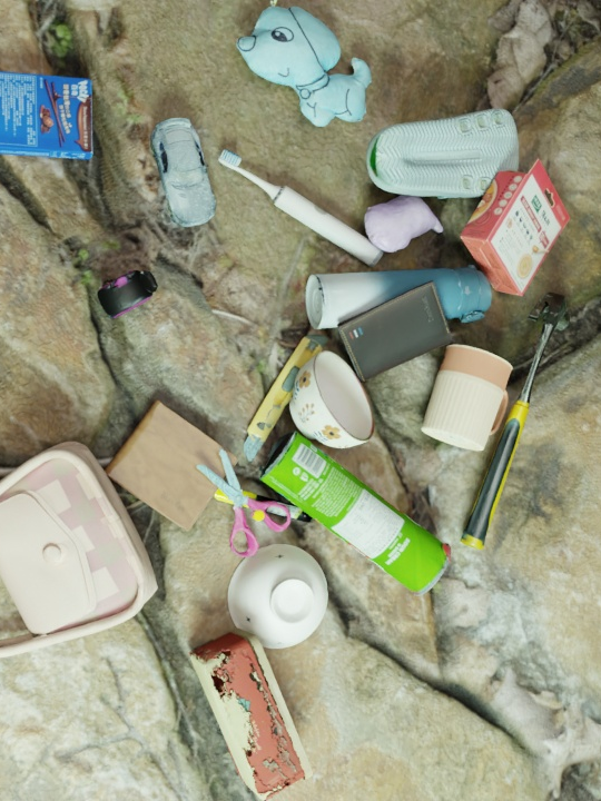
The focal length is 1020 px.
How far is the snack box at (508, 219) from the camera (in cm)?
124.2
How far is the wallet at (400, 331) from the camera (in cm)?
118.2
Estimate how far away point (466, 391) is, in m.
1.182
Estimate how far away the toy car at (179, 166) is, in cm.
115.2
